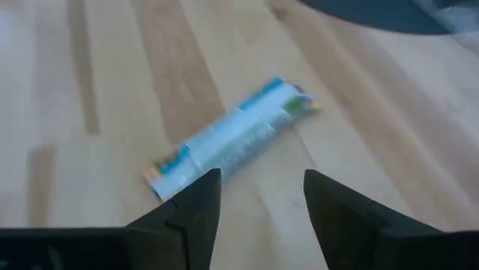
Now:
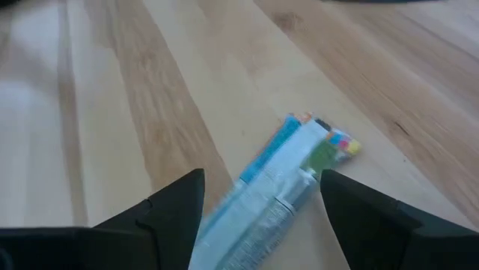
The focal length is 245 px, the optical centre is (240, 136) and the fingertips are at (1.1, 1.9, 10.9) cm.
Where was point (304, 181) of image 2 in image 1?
[282, 116]
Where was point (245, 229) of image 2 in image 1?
[239, 135]
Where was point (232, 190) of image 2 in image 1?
[231, 112]
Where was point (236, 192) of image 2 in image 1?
[234, 113]
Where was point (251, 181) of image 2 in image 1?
[245, 109]
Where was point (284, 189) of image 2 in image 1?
[268, 118]
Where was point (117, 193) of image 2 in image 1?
[128, 109]
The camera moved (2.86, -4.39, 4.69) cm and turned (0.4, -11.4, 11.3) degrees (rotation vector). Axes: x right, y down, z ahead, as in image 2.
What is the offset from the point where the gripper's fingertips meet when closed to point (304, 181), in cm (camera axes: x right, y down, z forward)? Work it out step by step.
Same point in image 1: (282, 116)
Lens distortion: small
Without the rotation = (282, 116) rotated by (-0.4, 11.4, -11.3) degrees = (329, 103)
Shift in y = 103 − 181 = -78 px
Pixels from centre = 103 − 136 = -33 px
Depth = (focal length × move down − pixels from centre × move ahead) / shift = (245 × (-4.39) − (-33) × 4.69) / (-78) = (-1075.55 − (-154.77)) / (-78) = -920.78 / (-78) = 11.8 cm
Right of the camera = (x − centre x) × depth / focal length = (304 − 240) × 11.8 / 245 = 3.1 cm
Down from the camera = (y − centre y) × depth / focal length = (181 − 136) × 11.8 / 245 = 2.2 cm
From the fingertips = (right, down, depth) − fingertips = (3.1, 2.2, 11.8) − (1.1, 1.9, 10.9) = (2.0, 0.3, 0.9) cm
Would the fingertips close on that exact spot? maybe
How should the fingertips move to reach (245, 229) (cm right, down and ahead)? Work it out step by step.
Same point in image 1: (239, 135)
Lens distortion: small
Without the rotation = (239, 135) rotated by (-0.4, 11.4, -11.3) degrees = (288, 132)
Shift in y = 132 − 229 = -97 px
Pixels from centre = 132 − 136 = -4 px
Depth = (focal length × move down − pixels from centre × move ahead) / shift = (245 × (-4.39) − (-4) × 4.69) / (-97) = (-1075.55 − (-18.76)) / (-97) = -1056.79 / (-97) = 10.9 cm
Right of the camera = (x − centre x) × depth / focal length = (245 − 240) × 10.9 / 245 = 0.2 cm
Down from the camera = (y − centre y) × depth / focal length = (229 − 136) × 10.9 / 245 = 4.1 cm
From the fingertips = (right, down, depth) − fingertips = (0.2, 4.1, 10.9) − (1.1, 1.9, 10.9) = (-0.9, 2.2, 0.0) cm
Would the fingertips close on that exact spot? no
